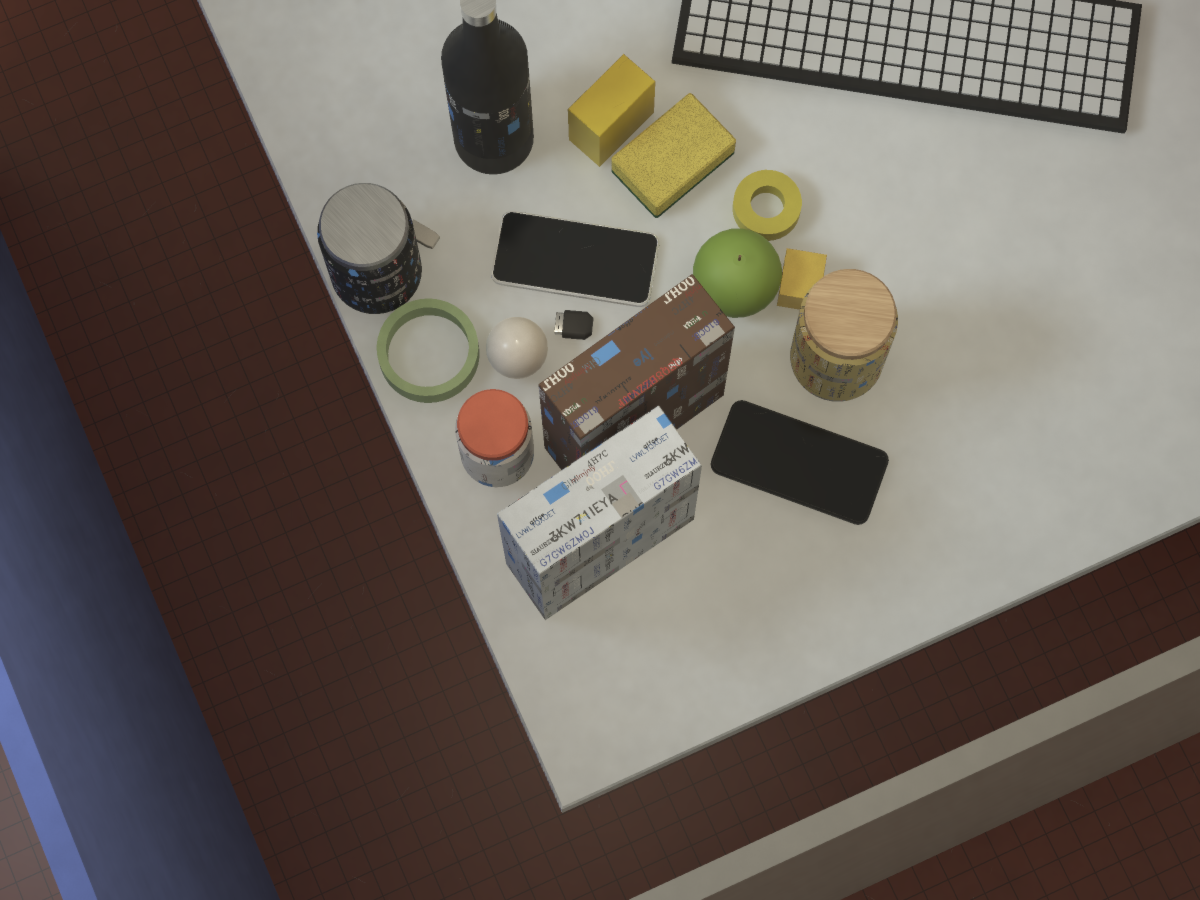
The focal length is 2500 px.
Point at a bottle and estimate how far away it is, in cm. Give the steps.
Position in the image: (488, 90)
Edges: (446, 90), (529, 83)
Span in pixels = √((529 − 446)² + (90 − 83)²) = 83 px
Physical span ≈ 7.3 cm
Depth = focal length × physical span / span in pixels = 2500 × 7.3 / 83 = 219.9 cm
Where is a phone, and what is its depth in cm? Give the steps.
Position in the image: (575, 258)
Edges: (496, 246), (654, 271)
Span in pixels = √((654 − 496)² + (271 − 246)²) = 160 px
Physical span ≈ 14.9 cm
Depth = focal length × physical span / span in pixels = 2500 × 14.9 / 160 = 232.8 cm
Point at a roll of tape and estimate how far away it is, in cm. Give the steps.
Position in the image: (419, 311)
Edges: (417, 300), (439, 401)
Span in pixels = √((439 − 417)² + (401 − 300)²) = 103 px
Physical span ≈ 9.8 cm
Depth = focal length × physical span / span in pixels = 2500 × 9.8 / 103 = 237.9 cm
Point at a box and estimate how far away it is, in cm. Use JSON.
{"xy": [639, 373], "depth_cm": 209.1}
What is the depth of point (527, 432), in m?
2.197
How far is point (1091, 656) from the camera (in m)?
2.904
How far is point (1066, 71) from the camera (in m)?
2.369
